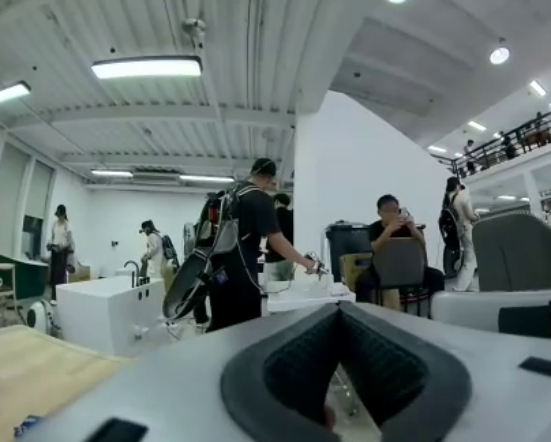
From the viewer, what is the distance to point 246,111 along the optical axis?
264.1 cm

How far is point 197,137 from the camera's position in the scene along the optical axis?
11.440ft

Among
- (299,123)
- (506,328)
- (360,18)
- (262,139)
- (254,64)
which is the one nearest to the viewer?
(506,328)

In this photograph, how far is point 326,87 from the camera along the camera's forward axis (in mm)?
1812

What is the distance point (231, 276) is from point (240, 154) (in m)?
3.302

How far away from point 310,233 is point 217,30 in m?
2.148

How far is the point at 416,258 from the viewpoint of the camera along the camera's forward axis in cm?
138.4

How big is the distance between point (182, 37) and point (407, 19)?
15.324ft

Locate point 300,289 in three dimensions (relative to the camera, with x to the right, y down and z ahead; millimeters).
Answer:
(152, 454, 1330)

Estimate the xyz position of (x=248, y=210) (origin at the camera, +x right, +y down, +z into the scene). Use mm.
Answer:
(-166, -63, 1316)

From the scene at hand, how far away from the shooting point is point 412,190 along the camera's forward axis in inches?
120.00

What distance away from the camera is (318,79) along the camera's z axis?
1.734 metres

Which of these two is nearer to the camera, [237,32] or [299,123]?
[237,32]

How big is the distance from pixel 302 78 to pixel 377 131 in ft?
6.587

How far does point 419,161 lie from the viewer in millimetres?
3270

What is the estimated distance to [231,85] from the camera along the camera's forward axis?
222.8 cm

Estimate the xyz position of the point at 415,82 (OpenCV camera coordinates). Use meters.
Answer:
(4.002, -4.256, 4.448)

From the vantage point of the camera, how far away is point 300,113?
2.255 metres

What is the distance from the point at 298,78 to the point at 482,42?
17.629ft

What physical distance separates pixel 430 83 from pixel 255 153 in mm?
5736

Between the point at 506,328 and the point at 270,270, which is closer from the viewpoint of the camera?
the point at 506,328

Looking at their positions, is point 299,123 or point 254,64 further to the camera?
point 299,123

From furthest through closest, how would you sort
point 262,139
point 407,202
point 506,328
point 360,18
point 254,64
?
1. point 262,139
2. point 407,202
3. point 254,64
4. point 360,18
5. point 506,328
